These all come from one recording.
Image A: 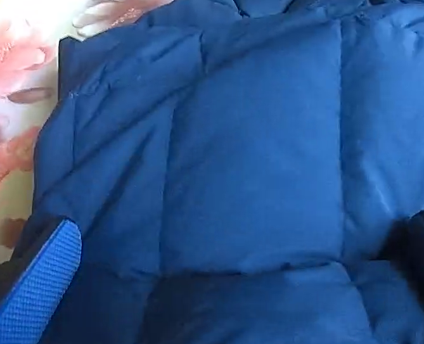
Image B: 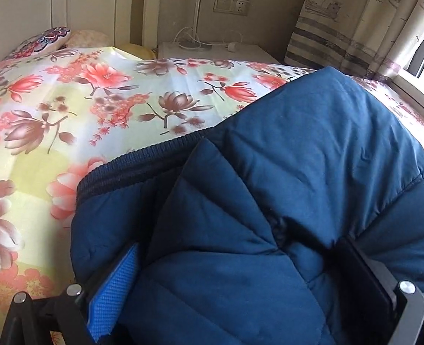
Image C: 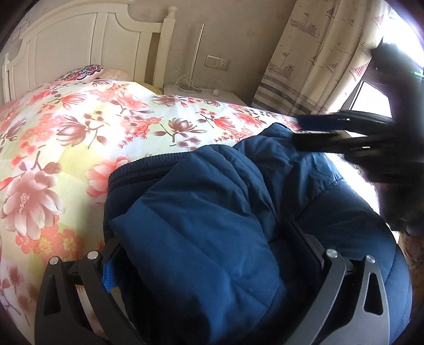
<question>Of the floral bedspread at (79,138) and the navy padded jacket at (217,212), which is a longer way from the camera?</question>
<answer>Farther: the floral bedspread</answer>
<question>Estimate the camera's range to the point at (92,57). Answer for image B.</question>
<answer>About 30.8 centimetres from the camera.</answer>
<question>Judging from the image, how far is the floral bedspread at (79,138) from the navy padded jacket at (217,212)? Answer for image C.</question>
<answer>Close to 20.3 centimetres.</answer>
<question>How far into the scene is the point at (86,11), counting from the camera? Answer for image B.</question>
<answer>The camera is 70.0 centimetres from the point at (86,11).</answer>
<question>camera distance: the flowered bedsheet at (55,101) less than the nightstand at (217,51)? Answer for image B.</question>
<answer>yep</answer>
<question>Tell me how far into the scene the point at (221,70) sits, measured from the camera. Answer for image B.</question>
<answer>37.0 centimetres from the camera.</answer>
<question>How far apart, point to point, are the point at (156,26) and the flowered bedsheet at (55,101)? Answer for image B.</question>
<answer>About 85.9 centimetres.</answer>
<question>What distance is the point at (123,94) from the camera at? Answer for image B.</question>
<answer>The depth is 28.6 centimetres.</answer>
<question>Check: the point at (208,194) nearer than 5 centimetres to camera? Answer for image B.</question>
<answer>nope</answer>
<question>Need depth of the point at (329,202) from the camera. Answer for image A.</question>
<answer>The camera is 10.0 centimetres from the point at (329,202).</answer>
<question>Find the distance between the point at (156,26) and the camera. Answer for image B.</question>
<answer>Estimated at 85.5 centimetres.</answer>
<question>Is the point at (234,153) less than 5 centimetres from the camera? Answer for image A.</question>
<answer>nope</answer>
